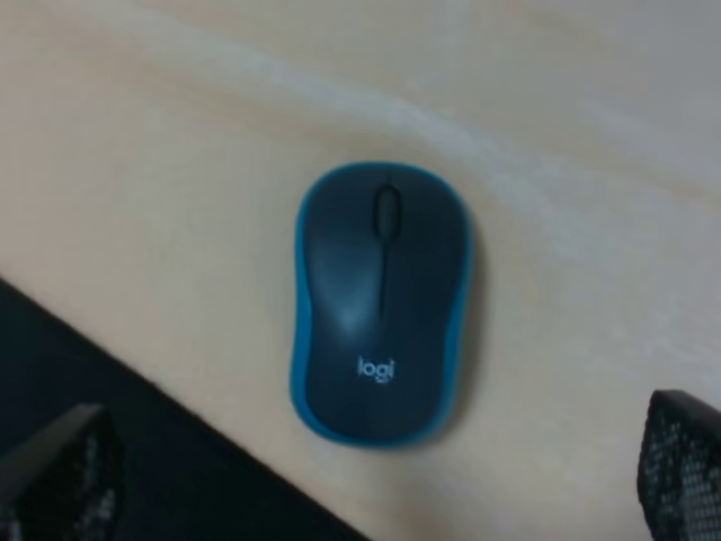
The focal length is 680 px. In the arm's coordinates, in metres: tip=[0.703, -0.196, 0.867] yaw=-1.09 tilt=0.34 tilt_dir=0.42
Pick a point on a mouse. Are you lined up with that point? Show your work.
Mouse: pixel (384, 231)
Where the gripper would land: (368, 361)
Gap right in the picture: about 0.006 m
Gap up in the picture: about 0.039 m
Picture right, in the arm's axes = (cos(yaw), sin(yaw)) = (cos(-1.09), sin(-1.09)) = (0.462, -0.887)
Picture up, in the arm's axes = (-sin(yaw), cos(yaw)) = (0.887, 0.462)
Move = gap right * picture right + gap up * picture up = 0.006 * (0.462, -0.887) + 0.039 * (0.887, 0.462) = (0.037, 0.013) m
New position = tip + move = (0.703, -0.196) + (0.037, 0.013) = (0.740, -0.183) m
Distance to move = sqrt(0.037^2 + 0.013^2) = 0.039 m
Lined up (within 0.02 m)? 0.039 >= 0.02, so no
